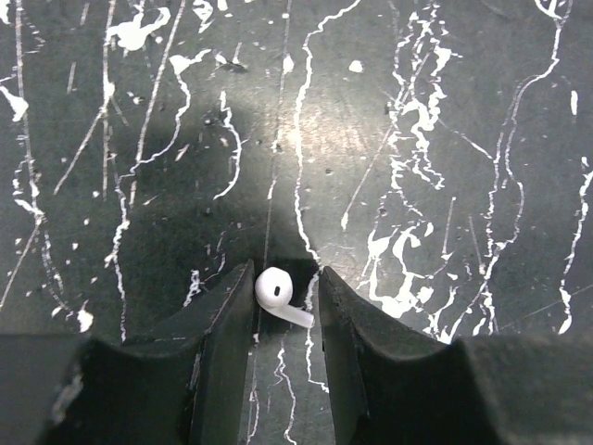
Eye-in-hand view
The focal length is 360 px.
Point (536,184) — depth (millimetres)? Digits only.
165
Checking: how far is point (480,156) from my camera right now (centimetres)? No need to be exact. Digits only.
16
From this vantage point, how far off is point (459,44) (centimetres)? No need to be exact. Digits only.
15
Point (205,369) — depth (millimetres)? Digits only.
65
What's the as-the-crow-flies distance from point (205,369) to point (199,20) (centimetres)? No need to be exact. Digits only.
12
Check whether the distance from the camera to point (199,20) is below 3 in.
No.
